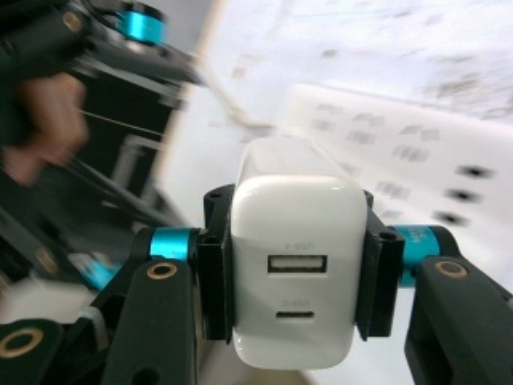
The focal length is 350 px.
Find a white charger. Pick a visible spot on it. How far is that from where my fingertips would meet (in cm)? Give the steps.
Where the fingertips would meet: pixel (275, 212), depth ≈ 11.2 cm
White charger: pixel (298, 202), depth ≈ 7.8 cm
Forward = object depth - fingertip depth = 7.8 - 11.2 = -3.4 cm
Right of the fingertips ≈ 0.3 cm
Down from the fingertips ≈ -0.4 cm
Distance = sqrt(forward^2 + right^2 + down^2) = sqrt((-3.4)^2 + 0.3^2 + (-0.4)^2) = 3.4 cm
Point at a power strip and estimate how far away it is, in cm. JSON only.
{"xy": [459, 172], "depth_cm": 19.0}
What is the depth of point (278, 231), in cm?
8.0
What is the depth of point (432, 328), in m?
0.068
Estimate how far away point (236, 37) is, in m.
0.497
